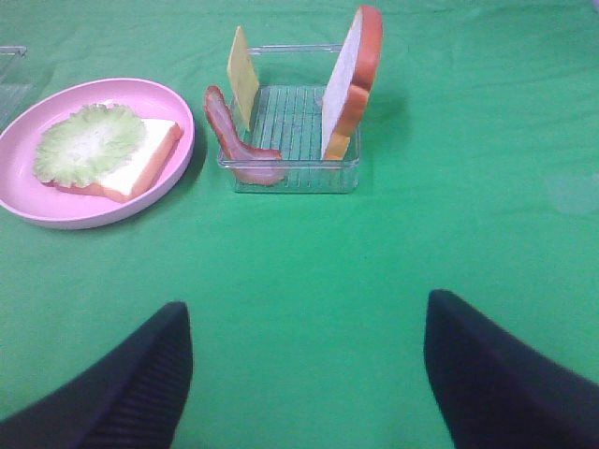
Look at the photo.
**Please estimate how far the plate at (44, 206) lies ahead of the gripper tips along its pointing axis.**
Looks like 34cm.

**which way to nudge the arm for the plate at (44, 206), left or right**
I'd say left.

